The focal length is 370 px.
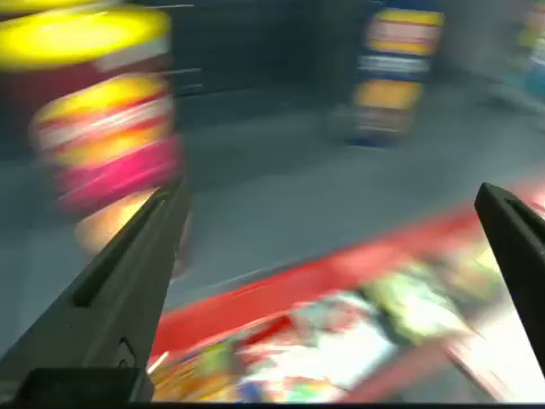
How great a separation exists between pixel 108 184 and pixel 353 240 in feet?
0.747

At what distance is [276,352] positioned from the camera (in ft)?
2.208

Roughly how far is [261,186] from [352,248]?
0.136 m

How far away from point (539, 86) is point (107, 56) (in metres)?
0.696

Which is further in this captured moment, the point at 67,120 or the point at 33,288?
the point at 33,288

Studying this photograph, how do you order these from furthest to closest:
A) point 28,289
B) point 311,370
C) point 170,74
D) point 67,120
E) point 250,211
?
point 311,370
point 170,74
point 250,211
point 28,289
point 67,120

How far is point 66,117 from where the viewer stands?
227mm

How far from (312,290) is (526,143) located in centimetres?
43.7

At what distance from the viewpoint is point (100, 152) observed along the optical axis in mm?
242

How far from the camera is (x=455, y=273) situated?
0.798 meters

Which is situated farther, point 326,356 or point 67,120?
point 326,356

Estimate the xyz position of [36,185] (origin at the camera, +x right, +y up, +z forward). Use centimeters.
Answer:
(-26.3, 2.1, 44.2)

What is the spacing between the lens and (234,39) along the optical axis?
50.8 cm

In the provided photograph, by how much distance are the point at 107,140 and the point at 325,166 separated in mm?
295

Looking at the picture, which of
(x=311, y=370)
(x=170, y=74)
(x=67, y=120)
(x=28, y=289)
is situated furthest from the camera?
(x=311, y=370)

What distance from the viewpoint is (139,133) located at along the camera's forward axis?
0.241 m

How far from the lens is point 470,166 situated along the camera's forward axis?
482mm

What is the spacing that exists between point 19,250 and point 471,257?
0.788 m

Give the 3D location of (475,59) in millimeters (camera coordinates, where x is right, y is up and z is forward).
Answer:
(412, 295, 725)

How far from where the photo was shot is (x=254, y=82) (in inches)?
21.85

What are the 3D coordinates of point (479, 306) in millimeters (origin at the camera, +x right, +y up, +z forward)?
(476, -235, 811)

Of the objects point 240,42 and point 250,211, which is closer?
point 250,211

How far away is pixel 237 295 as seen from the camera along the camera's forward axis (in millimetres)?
323
